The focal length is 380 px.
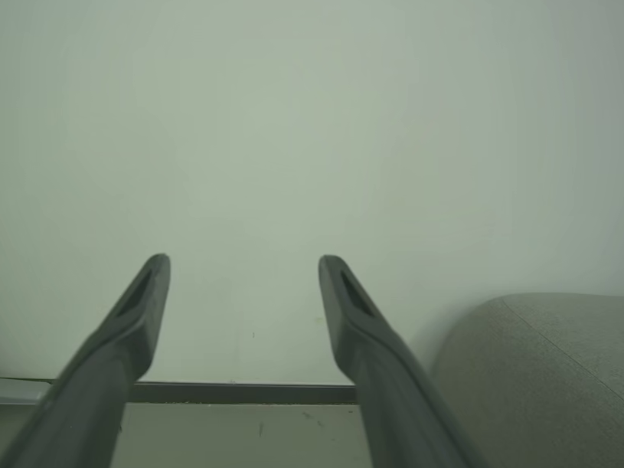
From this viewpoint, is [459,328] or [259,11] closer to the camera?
[259,11]

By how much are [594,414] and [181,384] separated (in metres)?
0.651

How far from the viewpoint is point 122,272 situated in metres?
0.576

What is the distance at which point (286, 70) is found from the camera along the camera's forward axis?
1.720 feet

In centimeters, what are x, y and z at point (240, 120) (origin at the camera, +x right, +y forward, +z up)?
(-10.2, 53.4, 16.2)

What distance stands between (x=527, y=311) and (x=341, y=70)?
0.489 m

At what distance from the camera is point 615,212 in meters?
0.772

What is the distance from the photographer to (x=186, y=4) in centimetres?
45.7

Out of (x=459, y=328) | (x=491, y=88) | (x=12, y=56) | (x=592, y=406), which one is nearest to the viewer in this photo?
(x=12, y=56)

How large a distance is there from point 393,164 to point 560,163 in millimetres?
296

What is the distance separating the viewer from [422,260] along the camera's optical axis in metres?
0.717

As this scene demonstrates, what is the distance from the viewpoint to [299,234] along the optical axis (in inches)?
24.90

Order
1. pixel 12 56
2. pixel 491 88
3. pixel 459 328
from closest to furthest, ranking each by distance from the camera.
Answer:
pixel 12 56, pixel 491 88, pixel 459 328

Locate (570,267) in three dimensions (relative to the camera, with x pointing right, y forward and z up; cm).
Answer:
(50.1, 80.6, -6.8)

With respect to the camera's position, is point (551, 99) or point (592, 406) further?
point (551, 99)

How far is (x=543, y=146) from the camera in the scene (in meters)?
0.678

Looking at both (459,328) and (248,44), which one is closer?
(248,44)

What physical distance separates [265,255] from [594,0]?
0.609 m

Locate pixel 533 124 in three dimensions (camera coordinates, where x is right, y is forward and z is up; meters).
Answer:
(0.347, 0.658, 0.172)

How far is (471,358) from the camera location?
694 mm

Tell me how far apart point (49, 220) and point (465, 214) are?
2.251ft

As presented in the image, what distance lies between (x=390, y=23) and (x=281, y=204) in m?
0.291

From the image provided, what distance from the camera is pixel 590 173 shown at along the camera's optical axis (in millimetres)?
723
